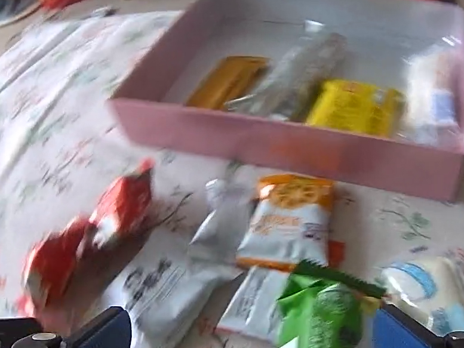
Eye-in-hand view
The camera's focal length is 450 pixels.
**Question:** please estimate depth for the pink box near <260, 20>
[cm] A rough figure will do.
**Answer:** 41 cm, roughly.

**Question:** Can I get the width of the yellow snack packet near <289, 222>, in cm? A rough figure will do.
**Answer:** Looks like 4 cm.

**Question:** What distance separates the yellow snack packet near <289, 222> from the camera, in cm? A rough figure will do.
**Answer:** It's roughly 25 cm from the lens.

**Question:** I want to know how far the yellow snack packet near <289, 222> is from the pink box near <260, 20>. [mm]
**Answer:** Best guess: 250 mm.

